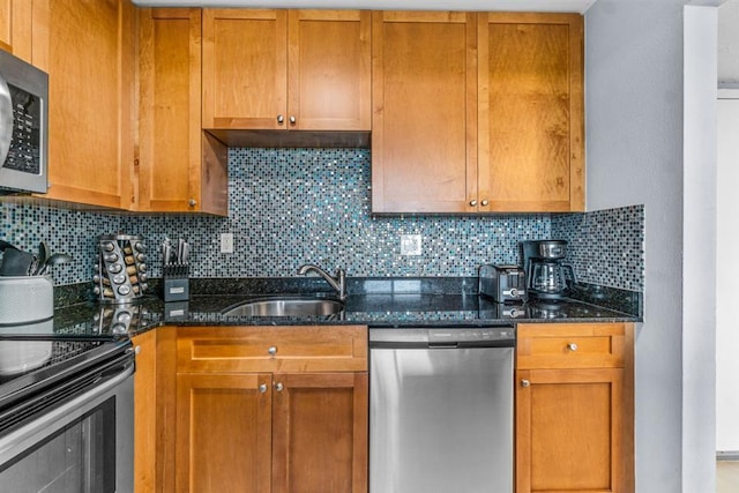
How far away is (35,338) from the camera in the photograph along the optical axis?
123 cm

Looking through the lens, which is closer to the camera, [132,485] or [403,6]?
[132,485]

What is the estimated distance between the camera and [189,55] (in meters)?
1.88

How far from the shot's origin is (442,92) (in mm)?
1918

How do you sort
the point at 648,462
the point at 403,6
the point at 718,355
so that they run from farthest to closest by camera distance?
the point at 718,355 > the point at 403,6 > the point at 648,462

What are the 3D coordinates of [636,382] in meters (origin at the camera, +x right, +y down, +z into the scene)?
(1.02, 0.52, 1.62)

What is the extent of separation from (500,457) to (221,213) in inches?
64.5

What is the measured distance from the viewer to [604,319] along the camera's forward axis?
1.63m

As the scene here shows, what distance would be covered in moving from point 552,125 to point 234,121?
1.44 meters

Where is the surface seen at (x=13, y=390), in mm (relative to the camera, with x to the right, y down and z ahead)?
(-701, 284, 838)

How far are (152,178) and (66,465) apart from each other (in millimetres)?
1234

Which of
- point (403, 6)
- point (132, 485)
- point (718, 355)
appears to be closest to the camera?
point (132, 485)

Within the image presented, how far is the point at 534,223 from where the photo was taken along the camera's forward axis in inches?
89.0

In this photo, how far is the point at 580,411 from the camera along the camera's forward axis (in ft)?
5.38

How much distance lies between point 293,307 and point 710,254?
170 centimetres

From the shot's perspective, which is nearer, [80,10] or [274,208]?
[80,10]

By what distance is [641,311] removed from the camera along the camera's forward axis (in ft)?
5.29

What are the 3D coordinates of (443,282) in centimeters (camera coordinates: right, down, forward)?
(39, 19, 223)

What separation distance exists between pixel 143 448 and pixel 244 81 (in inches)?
59.3

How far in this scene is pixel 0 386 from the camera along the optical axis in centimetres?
85

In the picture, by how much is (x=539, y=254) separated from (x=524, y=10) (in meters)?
1.12

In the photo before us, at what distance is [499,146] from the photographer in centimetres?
195
